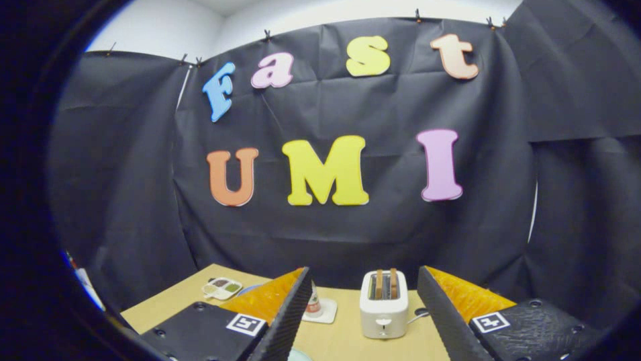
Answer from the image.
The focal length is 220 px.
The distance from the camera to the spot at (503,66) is 55.6 cm.
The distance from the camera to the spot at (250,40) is 104.4 cm.
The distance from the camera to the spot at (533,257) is 47.3 cm.
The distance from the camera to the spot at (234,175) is 100.1 cm.
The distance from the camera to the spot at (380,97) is 79.6 cm.
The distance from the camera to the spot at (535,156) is 52.7 cm.
